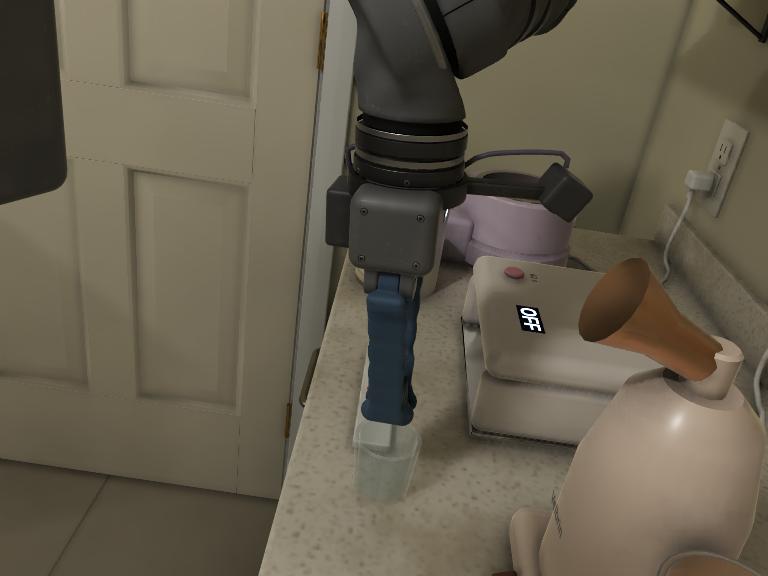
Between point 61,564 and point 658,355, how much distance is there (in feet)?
4.673

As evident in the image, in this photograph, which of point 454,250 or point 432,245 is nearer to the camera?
point 432,245

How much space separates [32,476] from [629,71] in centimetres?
153.2

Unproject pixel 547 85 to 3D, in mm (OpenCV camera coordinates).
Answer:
(276, -341, 1145)

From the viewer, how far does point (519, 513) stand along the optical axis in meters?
0.459

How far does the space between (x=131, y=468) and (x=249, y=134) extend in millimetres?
869

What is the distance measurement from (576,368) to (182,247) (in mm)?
978

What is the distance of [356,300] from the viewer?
748mm

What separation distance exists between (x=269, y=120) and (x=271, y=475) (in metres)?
0.824

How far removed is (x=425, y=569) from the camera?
0.439 m

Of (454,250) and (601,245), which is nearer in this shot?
(454,250)

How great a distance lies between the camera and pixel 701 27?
1026 mm

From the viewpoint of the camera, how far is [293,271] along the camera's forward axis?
1335 millimetres

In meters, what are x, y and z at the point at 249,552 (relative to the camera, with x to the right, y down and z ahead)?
(-0.292, 0.575, 1.476)

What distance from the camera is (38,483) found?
156.6cm

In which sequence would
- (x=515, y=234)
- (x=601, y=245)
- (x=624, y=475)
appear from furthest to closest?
(x=601, y=245) > (x=515, y=234) > (x=624, y=475)

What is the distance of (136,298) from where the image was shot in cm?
139.7

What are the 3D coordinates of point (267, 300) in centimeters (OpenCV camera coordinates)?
(-23.5, 2.5, 136.8)

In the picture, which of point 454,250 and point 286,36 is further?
point 286,36

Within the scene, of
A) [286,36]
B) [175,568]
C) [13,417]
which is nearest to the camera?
[286,36]

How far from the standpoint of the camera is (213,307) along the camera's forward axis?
1.388 m

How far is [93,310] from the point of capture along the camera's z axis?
140.5 cm

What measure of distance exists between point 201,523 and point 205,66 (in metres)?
0.984
